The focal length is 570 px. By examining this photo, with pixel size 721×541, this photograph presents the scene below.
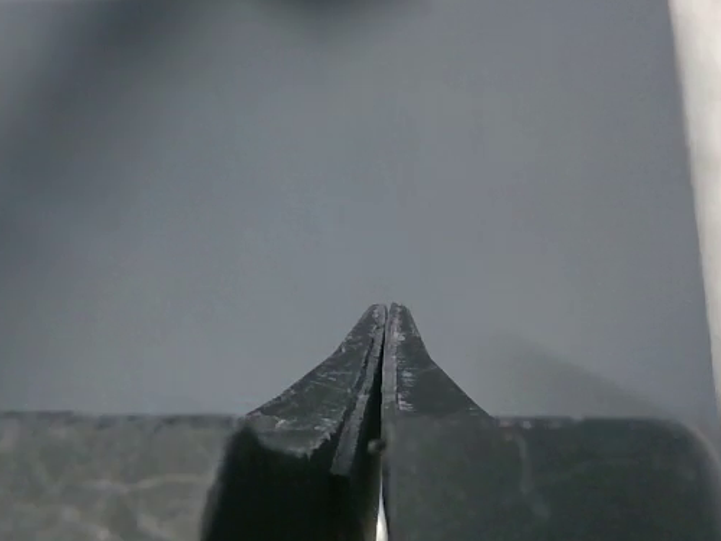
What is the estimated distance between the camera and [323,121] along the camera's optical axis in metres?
0.28

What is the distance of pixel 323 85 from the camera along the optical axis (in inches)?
11.53

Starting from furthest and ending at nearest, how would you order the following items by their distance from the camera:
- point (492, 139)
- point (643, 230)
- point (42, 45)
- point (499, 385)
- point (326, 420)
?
point (42, 45), point (492, 139), point (643, 230), point (499, 385), point (326, 420)

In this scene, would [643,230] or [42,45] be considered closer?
[643,230]

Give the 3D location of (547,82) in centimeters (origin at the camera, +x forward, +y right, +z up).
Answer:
(28.8, 9.8, 9.9)

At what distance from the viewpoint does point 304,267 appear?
0.25m

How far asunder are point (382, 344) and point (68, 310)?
206mm

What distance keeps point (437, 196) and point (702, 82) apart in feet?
0.56

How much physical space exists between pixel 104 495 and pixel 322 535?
0.101ft

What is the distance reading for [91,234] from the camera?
283 millimetres

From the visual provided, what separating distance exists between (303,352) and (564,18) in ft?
0.77

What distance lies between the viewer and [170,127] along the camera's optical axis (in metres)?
0.30

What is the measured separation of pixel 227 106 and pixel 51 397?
0.527 feet

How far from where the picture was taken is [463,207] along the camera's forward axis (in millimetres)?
265

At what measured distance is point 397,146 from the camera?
27.4 cm

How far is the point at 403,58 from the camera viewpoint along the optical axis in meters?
0.30

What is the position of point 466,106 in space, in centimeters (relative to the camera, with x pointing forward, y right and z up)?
(28.6, 5.5, 8.5)

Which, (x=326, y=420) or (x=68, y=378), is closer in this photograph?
(x=326, y=420)

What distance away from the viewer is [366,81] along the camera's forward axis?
0.956ft

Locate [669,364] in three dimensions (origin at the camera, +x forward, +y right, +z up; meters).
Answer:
(0.229, 0.130, -0.040)

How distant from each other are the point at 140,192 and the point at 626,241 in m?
0.23

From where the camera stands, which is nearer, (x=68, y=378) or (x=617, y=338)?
(x=617, y=338)

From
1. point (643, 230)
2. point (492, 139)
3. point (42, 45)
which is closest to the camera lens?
point (643, 230)
